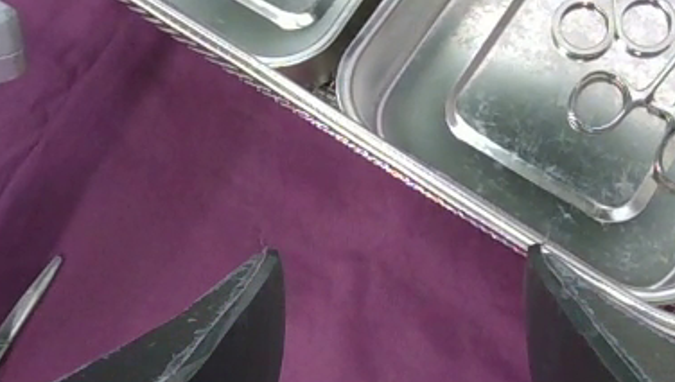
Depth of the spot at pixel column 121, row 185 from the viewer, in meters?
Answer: Close to 0.363 m.
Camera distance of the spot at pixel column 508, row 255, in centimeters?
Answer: It's roughly 32.0 cm from the lens.
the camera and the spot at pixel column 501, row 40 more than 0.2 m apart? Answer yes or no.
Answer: Yes
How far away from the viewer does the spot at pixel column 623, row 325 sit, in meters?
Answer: Depth: 0.102 m.
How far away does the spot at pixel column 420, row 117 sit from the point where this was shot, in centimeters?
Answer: 33.6 cm, roughly.
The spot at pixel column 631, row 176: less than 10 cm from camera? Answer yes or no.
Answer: No
